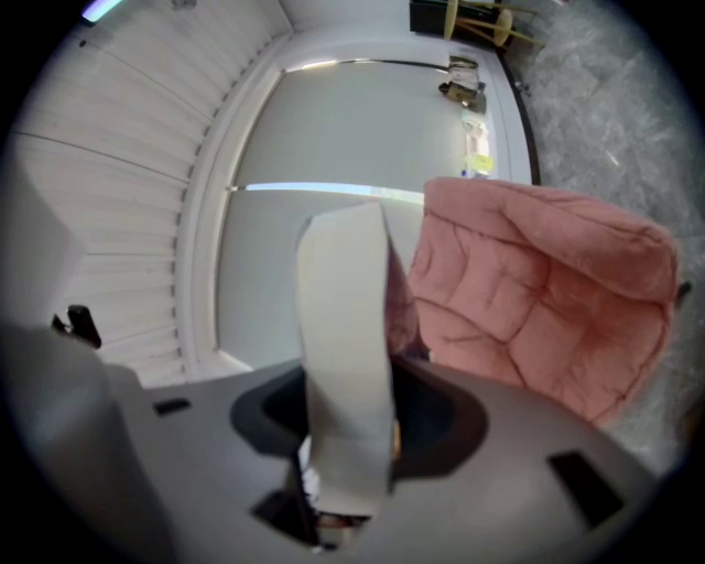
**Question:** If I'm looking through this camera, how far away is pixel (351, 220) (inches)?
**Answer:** 4

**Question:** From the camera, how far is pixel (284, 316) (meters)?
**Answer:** 1.27

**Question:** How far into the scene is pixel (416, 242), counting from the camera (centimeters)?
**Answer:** 105

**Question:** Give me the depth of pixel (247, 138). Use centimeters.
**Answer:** 124

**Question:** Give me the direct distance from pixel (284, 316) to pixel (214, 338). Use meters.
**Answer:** 1.09

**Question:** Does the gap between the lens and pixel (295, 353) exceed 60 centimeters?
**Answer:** Yes.

